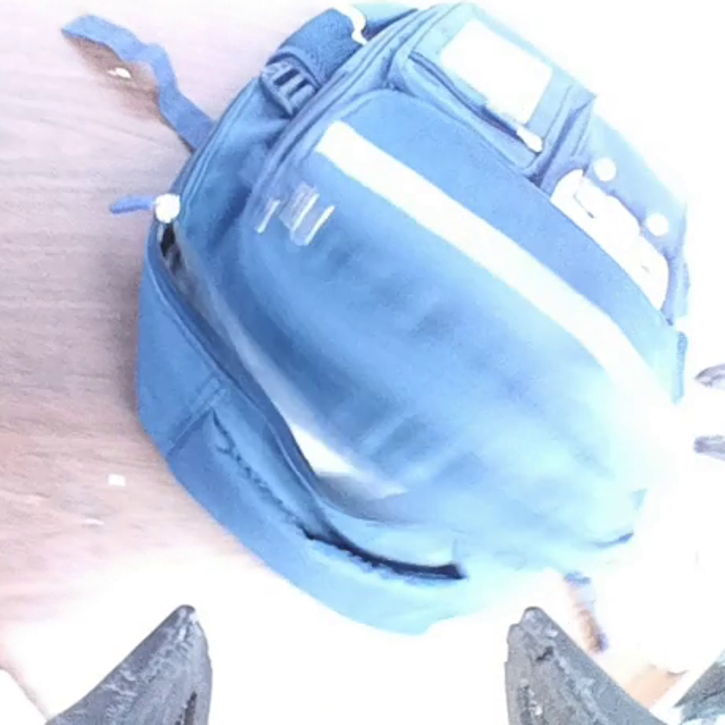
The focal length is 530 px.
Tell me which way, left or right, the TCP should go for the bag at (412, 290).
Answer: Hmm, right.
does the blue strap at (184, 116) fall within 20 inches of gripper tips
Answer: Yes
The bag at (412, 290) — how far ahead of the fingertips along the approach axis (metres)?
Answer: Roughly 0.13 metres ahead of the tips.
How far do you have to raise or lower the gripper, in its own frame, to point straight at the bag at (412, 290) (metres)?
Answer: The gripper's vertical error to the bag at (412, 290), expressed in its own frame, is 0.03 metres up.
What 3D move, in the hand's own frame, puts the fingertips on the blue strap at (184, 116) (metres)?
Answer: Go 0.11 metres to the left, 0.10 metres up and 0.26 metres forward.
